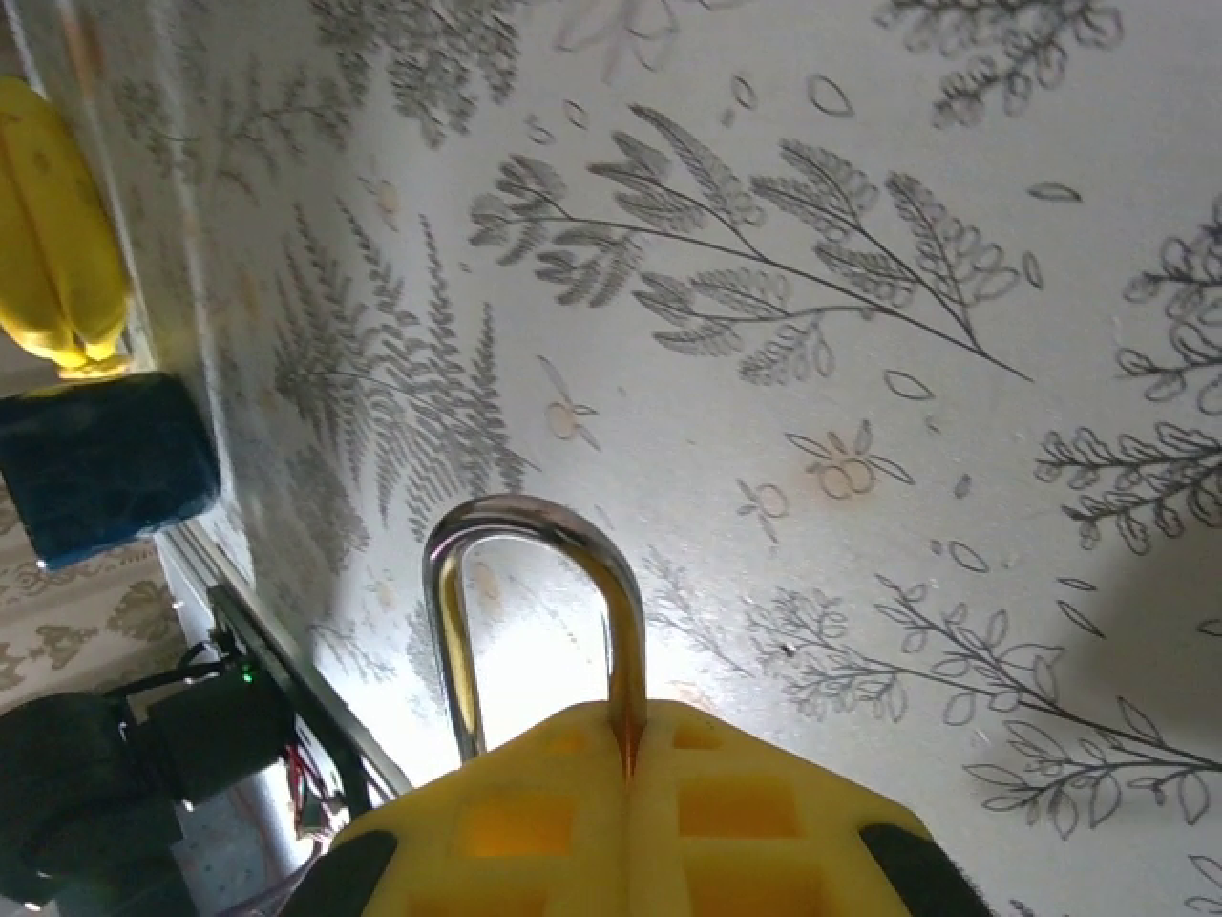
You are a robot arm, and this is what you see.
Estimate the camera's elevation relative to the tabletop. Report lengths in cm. 8.9 cm
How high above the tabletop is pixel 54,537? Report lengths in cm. 7.7 cm
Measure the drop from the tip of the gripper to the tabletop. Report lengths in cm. 4.1 cm
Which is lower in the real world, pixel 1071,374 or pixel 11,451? pixel 1071,374
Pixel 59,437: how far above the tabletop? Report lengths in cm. 6.1 cm
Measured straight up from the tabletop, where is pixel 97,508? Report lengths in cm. 5.7 cm
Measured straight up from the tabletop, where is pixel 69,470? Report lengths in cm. 6.3 cm
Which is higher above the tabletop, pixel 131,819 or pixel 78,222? pixel 131,819
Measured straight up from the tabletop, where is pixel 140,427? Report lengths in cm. 2.8 cm
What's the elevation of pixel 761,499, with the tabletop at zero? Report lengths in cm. 0.0 cm
